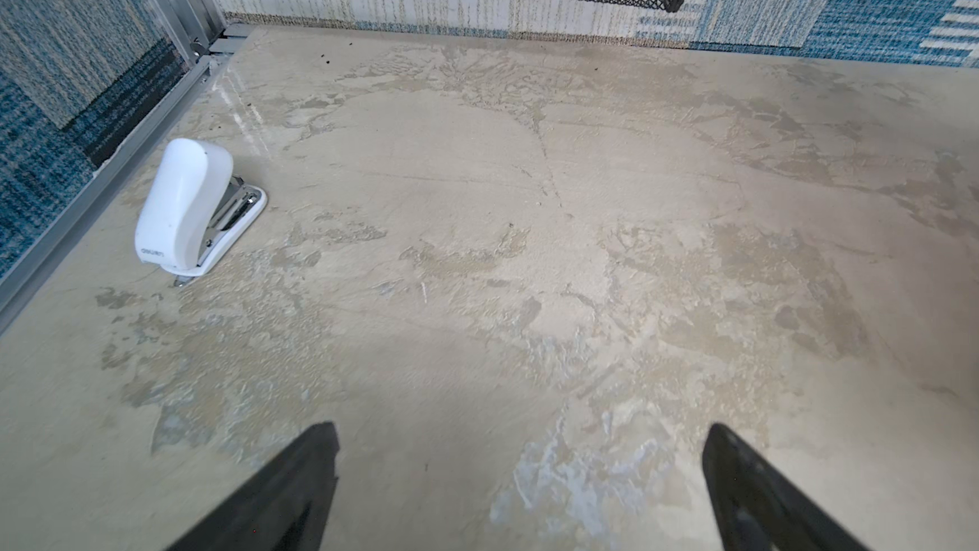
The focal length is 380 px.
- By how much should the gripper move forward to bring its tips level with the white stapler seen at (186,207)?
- 103 mm.
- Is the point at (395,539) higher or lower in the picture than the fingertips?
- The point at (395,539) is lower in the picture.
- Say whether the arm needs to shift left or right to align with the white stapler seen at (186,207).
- Left, that's it.
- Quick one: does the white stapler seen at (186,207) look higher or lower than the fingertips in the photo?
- The white stapler seen at (186,207) is higher in the photo.
